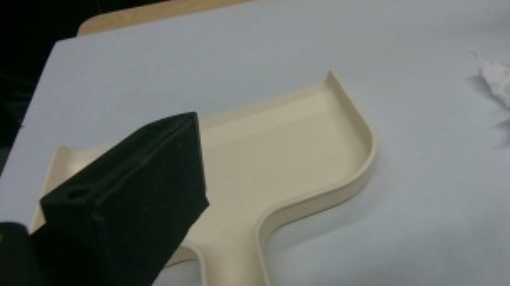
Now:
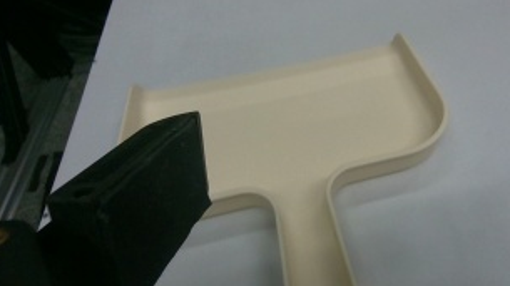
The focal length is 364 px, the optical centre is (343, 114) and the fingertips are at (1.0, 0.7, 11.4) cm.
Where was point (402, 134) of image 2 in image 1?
[335, 168]
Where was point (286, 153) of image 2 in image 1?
[217, 200]
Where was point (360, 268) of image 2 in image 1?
out of view
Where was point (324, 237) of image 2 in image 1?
out of view
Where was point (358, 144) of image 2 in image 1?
[291, 183]
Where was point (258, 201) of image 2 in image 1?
[187, 254]
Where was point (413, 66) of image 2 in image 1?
[345, 100]
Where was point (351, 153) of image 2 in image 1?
[284, 192]
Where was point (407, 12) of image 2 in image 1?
[339, 50]
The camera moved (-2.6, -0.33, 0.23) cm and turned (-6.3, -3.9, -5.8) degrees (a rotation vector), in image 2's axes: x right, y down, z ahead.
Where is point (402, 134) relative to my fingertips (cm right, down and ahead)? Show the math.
In image 1: (335, 168)
Lens distortion: small
Without the rotation = (335, 168) rotated by (6.3, 3.9, 5.8) degrees = (356, 128)
Parallax in x = 356 - 402 = -46 px
Pixels from centre = 356 - 343 = 13 px
Depth = (focal length * move right - pixels from centre * move ahead) / parallax = (364 * (-2.6) - 13 * 0.23) / (-46) = (-946.4 - 2.99) / (-46) = -949.39 / (-46) = 20.6 cm
Right of the camera = (x - centre x) * depth / focal length = (402 - 343) * 20.6 / 364 = 3.3 cm
Down from the camera = (y - centre y) * depth / focal length = (134 - 114) * 20.6 / 364 = 1.1 cm
Offset = (right, down, depth) - fingertips = (3.3, 1.1, 20.6) - (1.0, 0.7, 11.4) = (2.3, 0.4, 9.2) cm
Is that point where the fingertips would close? no
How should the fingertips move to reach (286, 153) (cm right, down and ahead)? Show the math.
In image 1: (217, 200)
Lens distortion: small
Without the rotation = (217, 200) rotated by (6.3, 3.9, 5.8) degrees = (240, 146)
Parallax in x = 240 - 286 = -46 px
Pixels from centre = 240 - 343 = -103 px
Depth = (focal length * move right - pixels from centre * move ahead) / parallax = (364 * (-2.6) - (-103) * 0.23) / (-46) = (-946.4 - (-23.69)) / (-46) = -922.71 / (-46) = 20.1 cm
Right of the camera = (x - centre x) * depth / focal length = (286 - 343) * 20.1 / 364 = -3.1 cm
Down from the camera = (y - centre y) * depth / focal length = (153 - 114) * 20.1 / 364 = 2.2 cm
Offset = (right, down, depth) - fingertips = (-3.1, 2.2, 20.1) - (1.0, 0.7, 11.4) = (-4.1, 1.5, 8.7) cm
Is that point where the fingertips would close? no
